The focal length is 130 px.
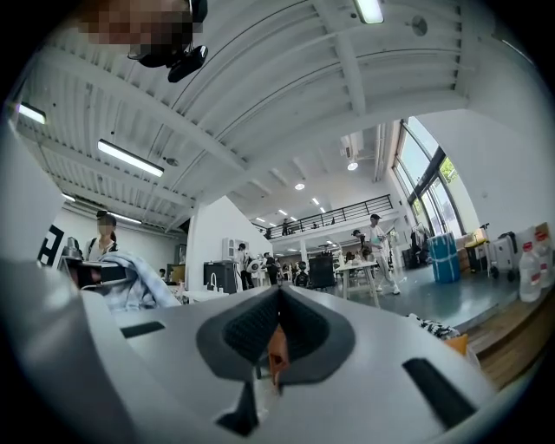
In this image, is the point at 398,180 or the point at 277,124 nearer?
the point at 277,124

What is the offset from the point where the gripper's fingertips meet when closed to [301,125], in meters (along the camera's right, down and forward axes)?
(0.306, -1.437, 1.516)

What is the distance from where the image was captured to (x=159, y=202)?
9.603 ft

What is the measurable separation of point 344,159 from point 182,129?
6.840m

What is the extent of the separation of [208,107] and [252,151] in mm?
941

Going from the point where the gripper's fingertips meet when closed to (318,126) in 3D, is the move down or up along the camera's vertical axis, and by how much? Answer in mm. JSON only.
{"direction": "up", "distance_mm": 1390}

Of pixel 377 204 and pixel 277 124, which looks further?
pixel 377 204

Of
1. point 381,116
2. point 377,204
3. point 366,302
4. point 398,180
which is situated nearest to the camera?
point 381,116

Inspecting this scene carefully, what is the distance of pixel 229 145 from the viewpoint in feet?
5.985

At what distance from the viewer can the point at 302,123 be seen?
1.595 metres

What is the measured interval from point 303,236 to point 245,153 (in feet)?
19.743

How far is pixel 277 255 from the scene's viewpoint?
310.16 inches

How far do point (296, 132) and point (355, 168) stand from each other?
6.551 m

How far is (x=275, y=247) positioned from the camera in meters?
7.890

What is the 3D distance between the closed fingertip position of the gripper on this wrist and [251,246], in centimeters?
553.7

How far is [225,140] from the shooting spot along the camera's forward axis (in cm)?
172.1

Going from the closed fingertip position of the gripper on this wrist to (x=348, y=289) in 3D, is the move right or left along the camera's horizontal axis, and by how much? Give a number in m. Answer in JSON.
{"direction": "right", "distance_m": 0.993}

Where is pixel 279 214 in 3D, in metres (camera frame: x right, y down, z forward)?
(-0.046, -0.447, 8.044)

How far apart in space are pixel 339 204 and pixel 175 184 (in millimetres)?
7260

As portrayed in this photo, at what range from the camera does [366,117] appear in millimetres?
1231

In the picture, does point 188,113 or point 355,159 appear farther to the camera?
point 355,159

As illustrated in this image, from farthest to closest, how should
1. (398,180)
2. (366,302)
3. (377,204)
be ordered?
1. (377,204)
2. (398,180)
3. (366,302)

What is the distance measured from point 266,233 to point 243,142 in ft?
20.886

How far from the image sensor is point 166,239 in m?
4.382

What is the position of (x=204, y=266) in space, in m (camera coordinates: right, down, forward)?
(-1.670, 0.983, 2.568)

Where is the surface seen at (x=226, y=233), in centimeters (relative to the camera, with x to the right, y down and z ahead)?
(-188.2, 41.5, 441.2)

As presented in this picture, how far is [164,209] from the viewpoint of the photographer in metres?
3.314
